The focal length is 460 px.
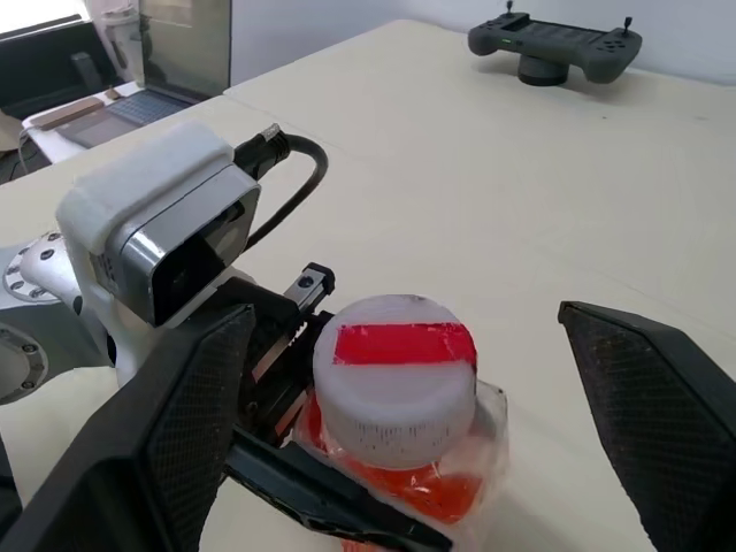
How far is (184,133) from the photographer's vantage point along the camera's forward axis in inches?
5.00

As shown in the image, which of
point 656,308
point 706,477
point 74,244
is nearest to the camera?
point 706,477

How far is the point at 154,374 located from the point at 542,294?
31.2 cm

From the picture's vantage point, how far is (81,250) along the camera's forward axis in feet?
0.387

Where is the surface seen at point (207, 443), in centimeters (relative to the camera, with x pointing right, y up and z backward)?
(-2.6, -2.8, -7.5)

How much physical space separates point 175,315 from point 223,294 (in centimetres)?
2.7

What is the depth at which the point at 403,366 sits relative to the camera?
0.375 ft

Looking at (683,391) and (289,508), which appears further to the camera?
(289,508)

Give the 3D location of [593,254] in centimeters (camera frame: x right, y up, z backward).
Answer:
(18.4, 1.8, -35.8)

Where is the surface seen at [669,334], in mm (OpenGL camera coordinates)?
(53, -10, -77)

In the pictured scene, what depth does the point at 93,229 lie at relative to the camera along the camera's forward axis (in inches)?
4.36

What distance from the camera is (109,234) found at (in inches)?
4.41

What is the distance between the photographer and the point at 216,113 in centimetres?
63.3

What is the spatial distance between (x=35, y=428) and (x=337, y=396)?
0.291 m

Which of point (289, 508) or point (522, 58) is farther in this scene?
point (522, 58)

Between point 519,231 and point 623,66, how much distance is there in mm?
287

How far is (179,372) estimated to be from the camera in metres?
0.069

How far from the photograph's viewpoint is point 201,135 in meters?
0.128

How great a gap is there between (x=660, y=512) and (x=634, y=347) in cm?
2.5

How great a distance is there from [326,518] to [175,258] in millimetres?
77

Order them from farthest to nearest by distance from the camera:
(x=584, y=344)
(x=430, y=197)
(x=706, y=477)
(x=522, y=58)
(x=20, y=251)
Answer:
(x=522, y=58)
(x=430, y=197)
(x=20, y=251)
(x=584, y=344)
(x=706, y=477)

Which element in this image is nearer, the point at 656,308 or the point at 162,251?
the point at 162,251

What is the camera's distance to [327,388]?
0.373ft
